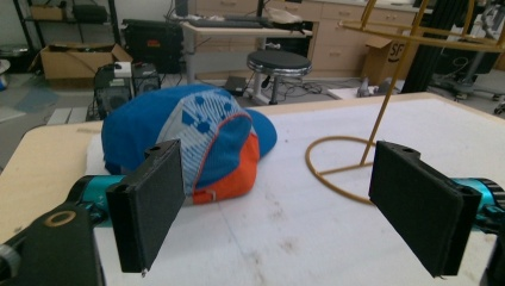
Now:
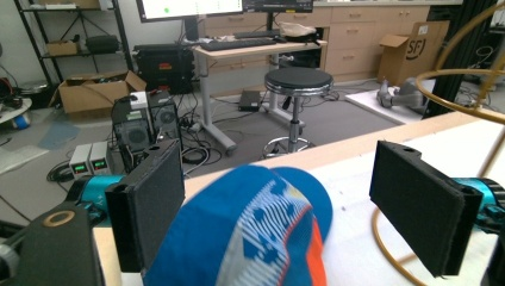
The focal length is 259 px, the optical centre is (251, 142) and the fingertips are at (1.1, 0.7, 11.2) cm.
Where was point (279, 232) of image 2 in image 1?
[215, 118]
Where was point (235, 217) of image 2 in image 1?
[179, 97]
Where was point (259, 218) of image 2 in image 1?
[199, 102]
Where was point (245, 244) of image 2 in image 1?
[184, 115]
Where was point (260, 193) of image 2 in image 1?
[204, 91]
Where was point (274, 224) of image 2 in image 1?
[211, 111]
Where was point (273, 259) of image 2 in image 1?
[206, 130]
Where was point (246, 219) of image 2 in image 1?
[188, 99]
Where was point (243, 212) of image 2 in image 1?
[187, 95]
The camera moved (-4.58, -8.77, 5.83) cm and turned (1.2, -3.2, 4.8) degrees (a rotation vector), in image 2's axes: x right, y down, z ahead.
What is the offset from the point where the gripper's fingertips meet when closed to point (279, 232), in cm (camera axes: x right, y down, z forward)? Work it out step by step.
Same point in image 1: (215, 118)
Lens distortion: small
Without the rotation = (215, 118) rotated by (-1.2, 3.2, -4.8) degrees = (228, 126)
Disparity in y = 126 - 232 = -106 px
Pixels from centre = 126 - 142 = -16 px
Depth = (focal length * move down - pixels from centre * move ahead) / disparity = (259 * (-8.77) - (-16) * 5.83) / (-106) = (-2271.43 - (-93.28)) / (-106) = -2178.15 / (-106) = 20.5 cm
Right of the camera = (x - centre x) * depth / focal length = (279 - 251) * 20.5 / 259 = 2.2 cm
Down from the camera = (y - centre y) * depth / focal length = (232 - 142) * 20.5 / 259 = 7.1 cm
From the fingertips = (right, down, depth) - fingertips = (2.2, 7.1, 20.5) - (1.1, 0.7, 11.2) = (1.1, 6.4, 9.3) cm
Would closing now pinch that exact spot? no
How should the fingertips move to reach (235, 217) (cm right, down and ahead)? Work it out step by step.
Same point in image 1: (179, 97)
Lens distortion: small
Without the rotation = (179, 97) rotated by (-1.2, 3.2, -4.8) degrees = (191, 109)
Disparity in y = 109 - 217 = -108 px
Pixels from centre = 109 - 142 = -33 px
Depth = (focal length * move down - pixels from centre * move ahead) / disparity = (259 * (-8.77) - (-33) * 5.83) / (-108) = (-2271.43 - (-192.39)) / (-108) = -2079.04 / (-108) = 19.3 cm
Right of the camera = (x - centre x) * depth / focal length = (235 - 251) * 19.3 / 259 = -1.2 cm
Down from the camera = (y - centre y) * depth / focal length = (217 - 142) * 19.3 / 259 = 5.6 cm
From the fingertips = (right, down, depth) - fingertips = (-1.2, 5.6, 19.3) - (1.1, 0.7, 11.2) = (-2.3, 4.9, 8.1) cm
Would closing now pinch that exact spot? no
